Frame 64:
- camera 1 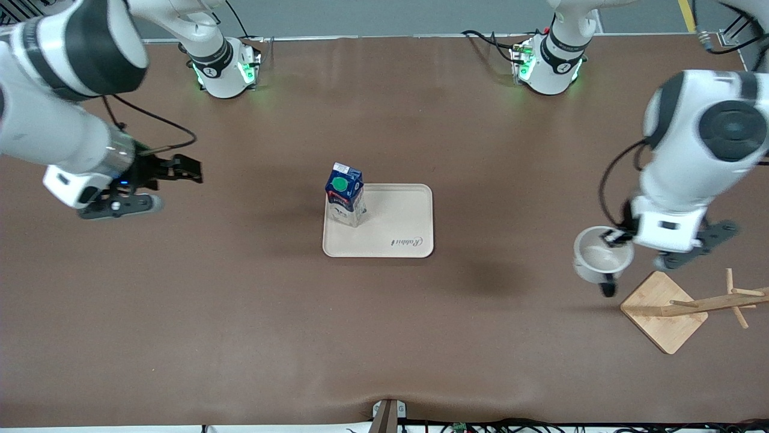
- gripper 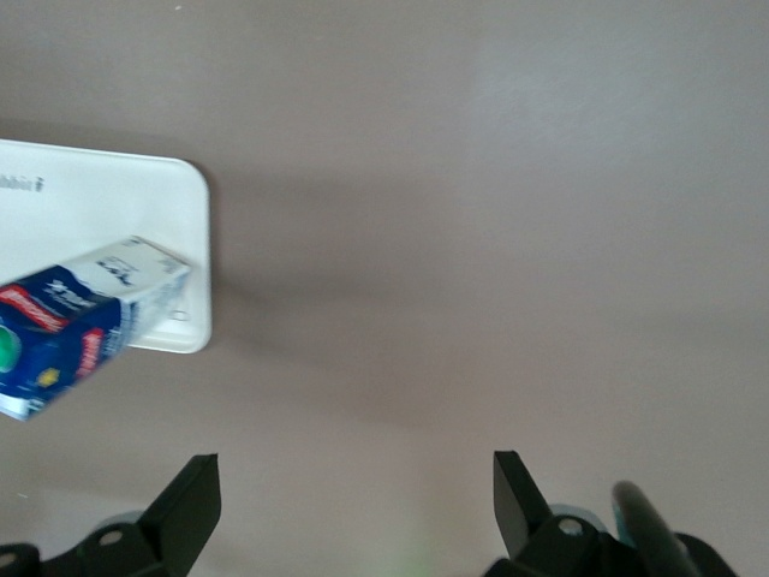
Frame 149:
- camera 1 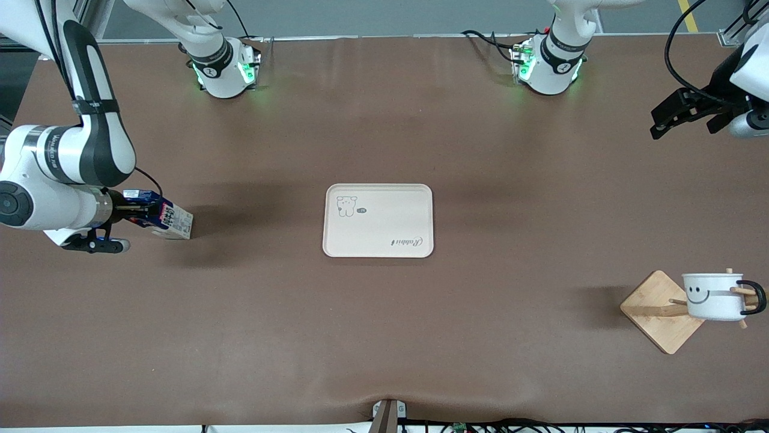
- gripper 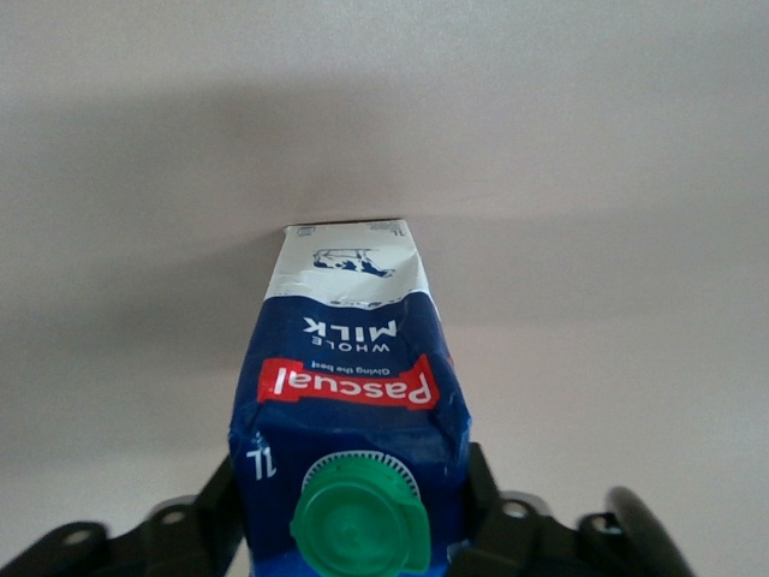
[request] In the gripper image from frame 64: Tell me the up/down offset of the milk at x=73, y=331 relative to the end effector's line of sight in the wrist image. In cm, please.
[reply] Up: 0.7 cm.
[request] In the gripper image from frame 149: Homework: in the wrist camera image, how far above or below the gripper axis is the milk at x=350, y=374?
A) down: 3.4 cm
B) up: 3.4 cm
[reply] B) up: 3.4 cm
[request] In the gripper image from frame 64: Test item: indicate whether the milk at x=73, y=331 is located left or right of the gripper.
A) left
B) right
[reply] A) left
